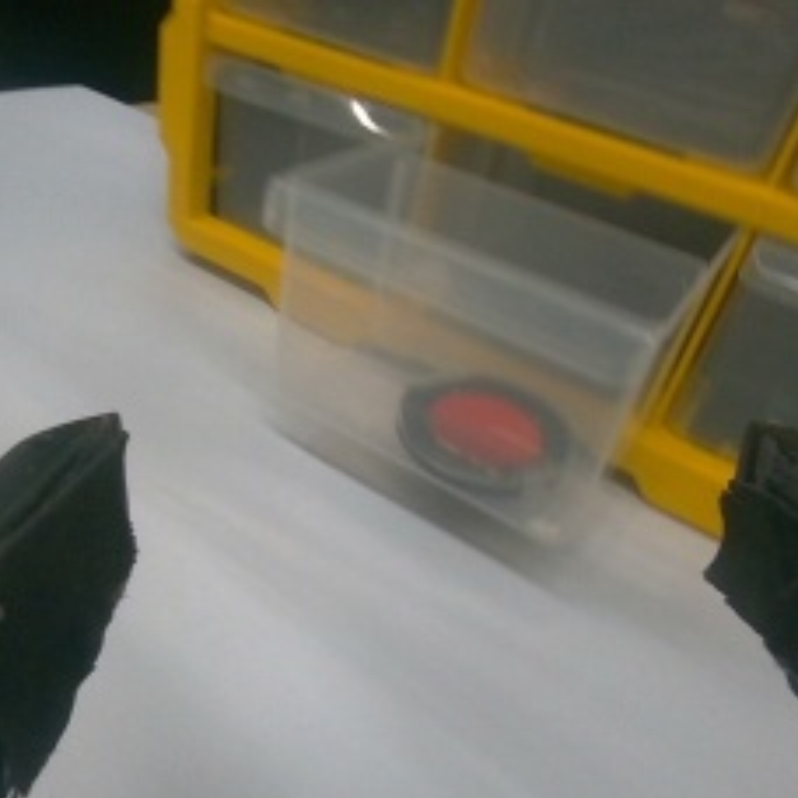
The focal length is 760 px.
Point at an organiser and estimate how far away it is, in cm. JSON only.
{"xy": [481, 309], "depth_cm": 19.9}
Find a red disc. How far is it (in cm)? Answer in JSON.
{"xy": [488, 428], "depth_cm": 22.7}
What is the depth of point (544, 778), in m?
0.196
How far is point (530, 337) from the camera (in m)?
0.193
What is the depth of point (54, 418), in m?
0.280
